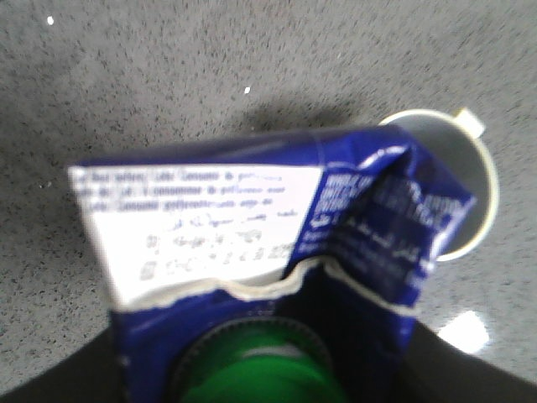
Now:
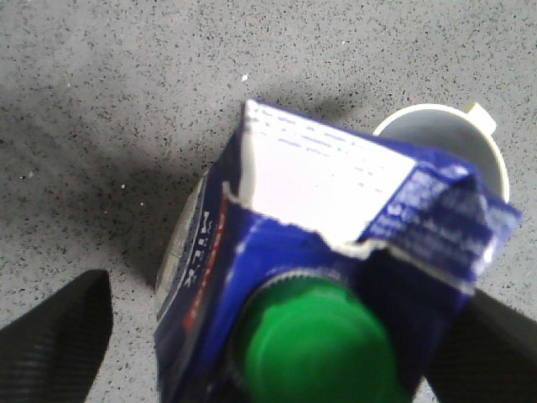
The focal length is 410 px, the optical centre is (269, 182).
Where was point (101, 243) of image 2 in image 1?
hidden
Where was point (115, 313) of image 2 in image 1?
hidden
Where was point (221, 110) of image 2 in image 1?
[225, 120]
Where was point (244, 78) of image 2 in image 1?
[247, 90]
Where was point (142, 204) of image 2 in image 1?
hidden
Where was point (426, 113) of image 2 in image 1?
[415, 118]
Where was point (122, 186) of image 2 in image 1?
hidden
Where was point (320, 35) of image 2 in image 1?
[317, 49]
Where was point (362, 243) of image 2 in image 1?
moved
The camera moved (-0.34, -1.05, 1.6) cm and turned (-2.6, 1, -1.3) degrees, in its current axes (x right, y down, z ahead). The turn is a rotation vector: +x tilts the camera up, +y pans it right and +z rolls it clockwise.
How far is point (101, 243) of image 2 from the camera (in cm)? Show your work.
Match in image 1: hidden, so can't triangulate
Estimated depth ≈ 27.2 cm
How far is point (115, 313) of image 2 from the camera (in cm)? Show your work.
Match in image 1: hidden, so can't triangulate
Estimated depth ≈ 26.8 cm
